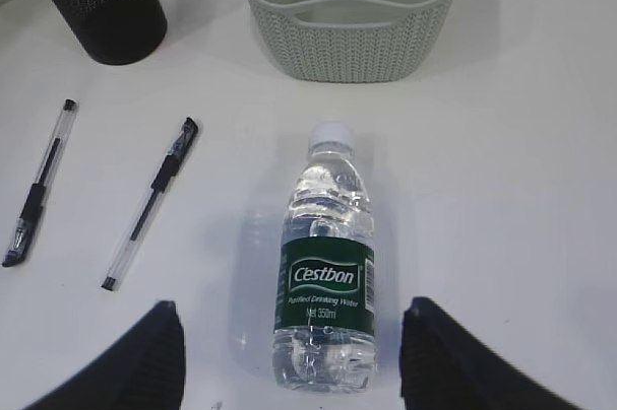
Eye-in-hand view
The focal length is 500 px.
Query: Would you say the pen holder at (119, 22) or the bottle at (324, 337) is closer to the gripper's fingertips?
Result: the bottle
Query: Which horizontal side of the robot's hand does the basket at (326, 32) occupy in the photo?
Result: right
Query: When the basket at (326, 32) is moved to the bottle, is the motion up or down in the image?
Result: down
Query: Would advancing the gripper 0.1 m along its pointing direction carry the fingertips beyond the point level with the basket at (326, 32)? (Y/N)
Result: N
